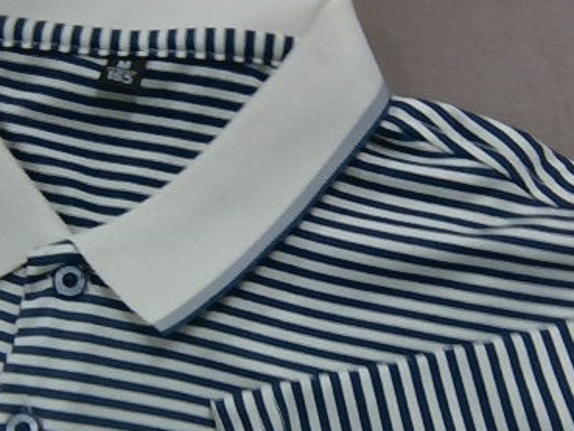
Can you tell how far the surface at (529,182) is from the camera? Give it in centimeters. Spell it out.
twenty-four centimetres
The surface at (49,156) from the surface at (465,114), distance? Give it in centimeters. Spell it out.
fourteen centimetres
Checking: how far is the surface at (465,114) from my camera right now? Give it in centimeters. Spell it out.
twenty-four centimetres
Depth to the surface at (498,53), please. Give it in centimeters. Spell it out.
twenty-six centimetres
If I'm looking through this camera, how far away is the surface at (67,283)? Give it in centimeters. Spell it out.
twenty-four centimetres
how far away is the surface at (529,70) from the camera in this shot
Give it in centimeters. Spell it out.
twenty-six centimetres
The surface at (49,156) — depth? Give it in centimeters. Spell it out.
twenty-six centimetres
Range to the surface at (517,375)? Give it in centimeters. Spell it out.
twenty-two centimetres
